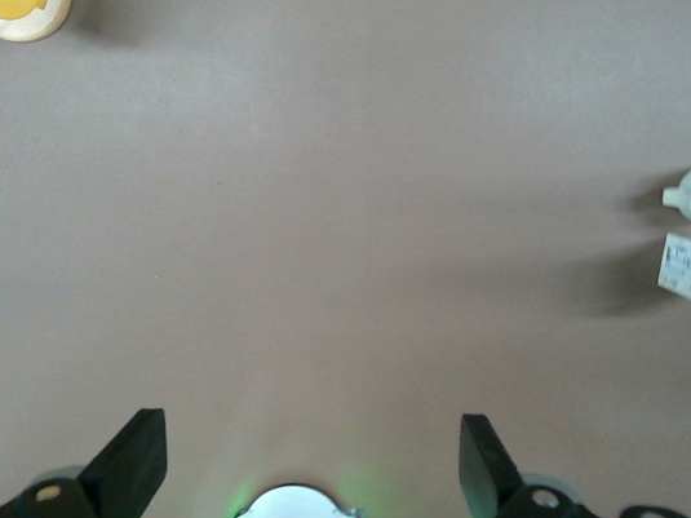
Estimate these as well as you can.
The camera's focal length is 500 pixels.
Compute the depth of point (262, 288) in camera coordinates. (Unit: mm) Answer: 678 millimetres.
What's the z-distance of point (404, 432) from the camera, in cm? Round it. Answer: 74 centimetres.
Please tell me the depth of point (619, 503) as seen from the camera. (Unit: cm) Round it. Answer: 77 centimetres.
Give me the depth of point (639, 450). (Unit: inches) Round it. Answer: 30 inches.
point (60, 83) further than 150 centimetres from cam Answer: No.
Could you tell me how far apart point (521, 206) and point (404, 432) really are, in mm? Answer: 363 millimetres.
